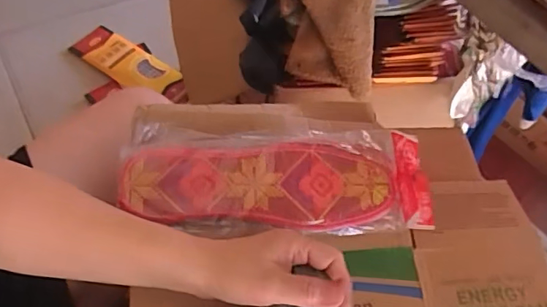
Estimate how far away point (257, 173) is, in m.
0.481
